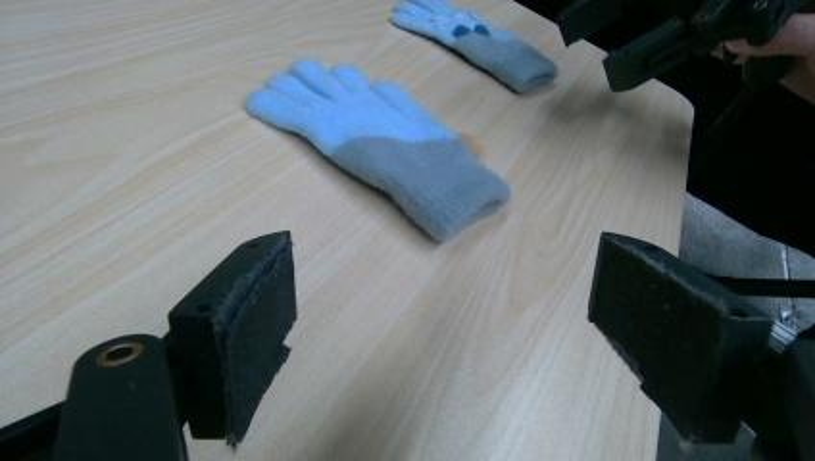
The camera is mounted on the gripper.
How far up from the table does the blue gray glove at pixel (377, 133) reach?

It's 18 mm tall.

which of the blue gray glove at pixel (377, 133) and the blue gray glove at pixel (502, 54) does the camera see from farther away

I'd go with the blue gray glove at pixel (502, 54).

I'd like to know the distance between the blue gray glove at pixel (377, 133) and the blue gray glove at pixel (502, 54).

Best guess: 151 mm.

